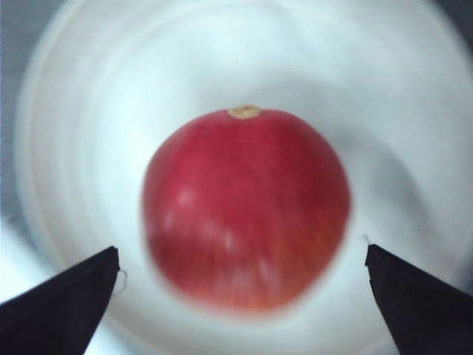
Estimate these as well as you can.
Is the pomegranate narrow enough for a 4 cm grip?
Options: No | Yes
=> No
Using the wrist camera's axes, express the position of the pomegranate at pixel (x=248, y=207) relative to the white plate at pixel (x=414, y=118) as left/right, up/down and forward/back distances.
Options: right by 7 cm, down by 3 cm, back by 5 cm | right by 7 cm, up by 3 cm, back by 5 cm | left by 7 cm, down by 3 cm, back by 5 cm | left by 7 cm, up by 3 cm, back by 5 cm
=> left by 7 cm, down by 3 cm, back by 5 cm
